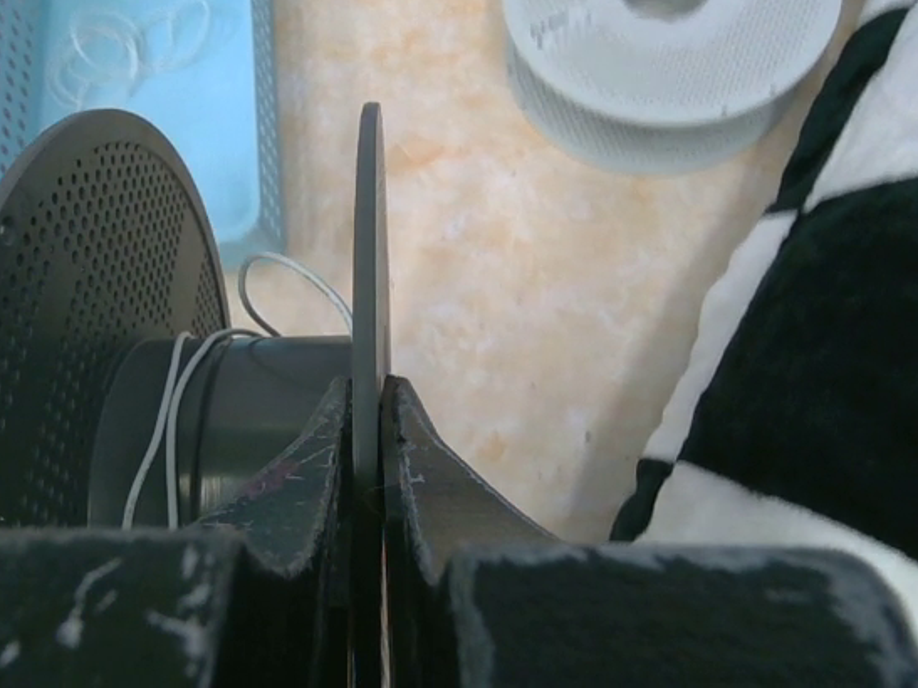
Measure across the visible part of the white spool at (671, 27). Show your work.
Real span ≈ 18.9 cm
Opposite edges: (507, 27), (834, 27)
Span in pixels = 834 - 507 = 327 px
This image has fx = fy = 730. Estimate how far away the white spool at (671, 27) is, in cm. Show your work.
Distance = focal length · real span / span in pixels = 730 · 18.9 / 327 = 42.2 cm
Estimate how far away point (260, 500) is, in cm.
8.5
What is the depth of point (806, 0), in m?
0.424
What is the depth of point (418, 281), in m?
0.480
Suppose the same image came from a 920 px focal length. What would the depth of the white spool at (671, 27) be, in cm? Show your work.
Distance = focal length · real span / span in pixels = 920 · 18.9 / 327 = 53.2 cm
